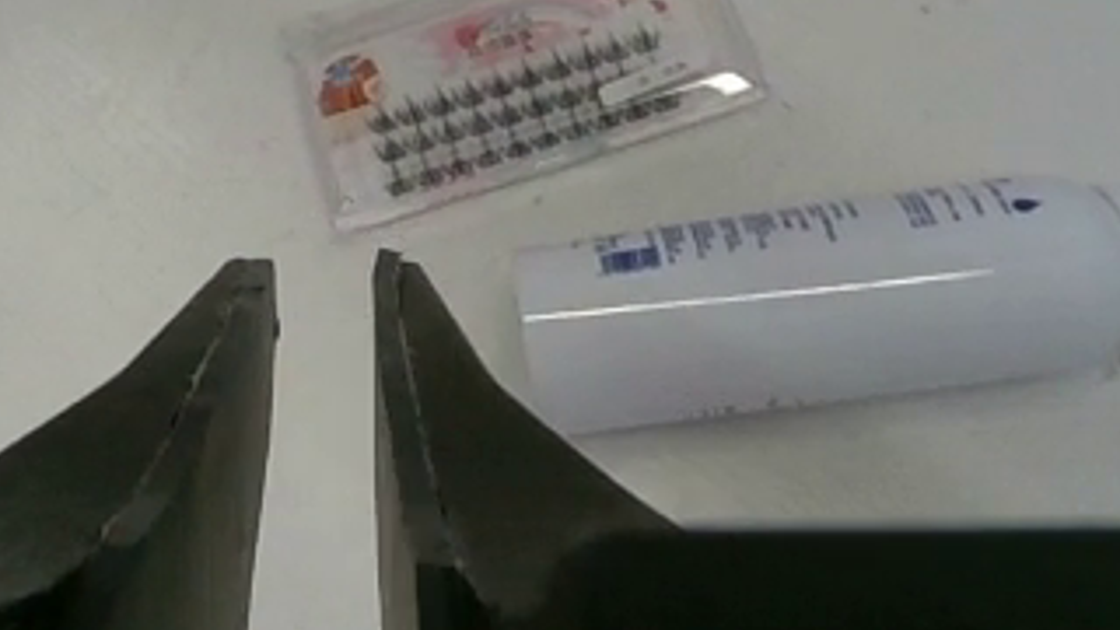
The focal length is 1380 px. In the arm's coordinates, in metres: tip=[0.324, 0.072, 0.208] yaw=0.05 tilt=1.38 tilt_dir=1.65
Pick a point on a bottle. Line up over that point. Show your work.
Bottle: at (852, 299)
Where the gripper would land: (484, 599)
Gap right in the picture ≈ 0.084 m
Gap up in the picture ≈ 0.052 m
Picture right, in the arm's axes = (cos(yaw), sin(yaw)) = (cos(0.05), sin(0.05)) = (0.999, 0.050)
Picture up, in the arm's axes = (-sin(yaw), cos(yaw)) = (-0.050, 0.999)
Move = gap right × picture right + gap up × picture up = 0.084 × (0.999, 0.050) + 0.052 × (-0.050, 0.999) = (0.081, 0.056) m
Target = tip + move = (0.324, 0.072) + (0.081, 0.056) = (0.405, 0.128) m
Length of the move = √(0.081² + 0.056²) = 0.098 m
Lined up before the move (within 0.02 m)? 0.098 ≥ 0.02, so no
